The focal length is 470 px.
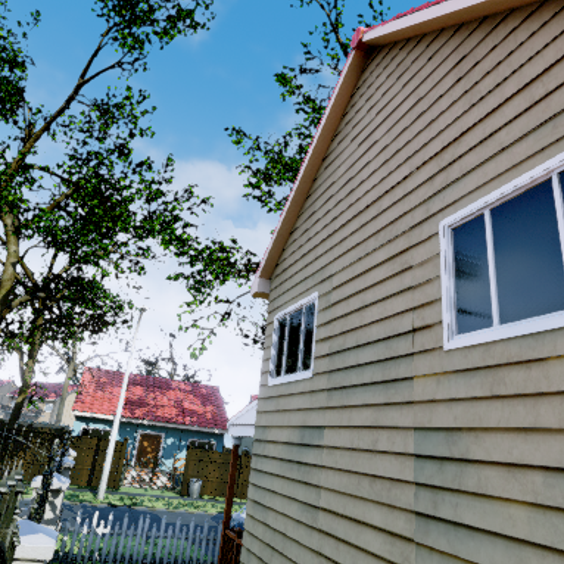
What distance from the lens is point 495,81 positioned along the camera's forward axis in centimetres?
474

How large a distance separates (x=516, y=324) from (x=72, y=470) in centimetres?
2713

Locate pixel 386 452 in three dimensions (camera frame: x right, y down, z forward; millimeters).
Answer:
(1124, 1832, 5324)

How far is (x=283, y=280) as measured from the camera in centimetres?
958

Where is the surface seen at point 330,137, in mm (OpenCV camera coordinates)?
(891, -2701, 8614)

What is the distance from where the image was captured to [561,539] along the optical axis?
3340 millimetres

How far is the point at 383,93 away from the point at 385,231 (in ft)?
7.69

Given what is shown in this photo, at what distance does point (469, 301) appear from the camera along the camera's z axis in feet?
15.2

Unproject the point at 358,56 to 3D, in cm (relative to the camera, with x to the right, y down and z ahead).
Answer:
(129, -384, 780)

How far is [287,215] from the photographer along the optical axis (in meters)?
9.51

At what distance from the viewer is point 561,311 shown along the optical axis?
12.0 feet

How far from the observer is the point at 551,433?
3.55 m

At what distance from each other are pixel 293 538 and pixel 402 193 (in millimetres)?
5007

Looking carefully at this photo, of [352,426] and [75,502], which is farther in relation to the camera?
[75,502]

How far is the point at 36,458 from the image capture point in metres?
25.1

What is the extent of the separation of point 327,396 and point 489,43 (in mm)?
4823

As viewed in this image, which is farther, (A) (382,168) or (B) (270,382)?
(B) (270,382)

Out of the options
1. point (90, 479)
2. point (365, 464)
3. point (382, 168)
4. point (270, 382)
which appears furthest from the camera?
point (90, 479)

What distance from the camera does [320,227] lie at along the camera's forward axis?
8307 millimetres

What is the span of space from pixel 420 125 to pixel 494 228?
2.05 metres

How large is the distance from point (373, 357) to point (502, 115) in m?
3.04

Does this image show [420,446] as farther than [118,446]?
No

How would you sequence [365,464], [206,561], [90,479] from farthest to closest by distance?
[90,479] > [206,561] > [365,464]
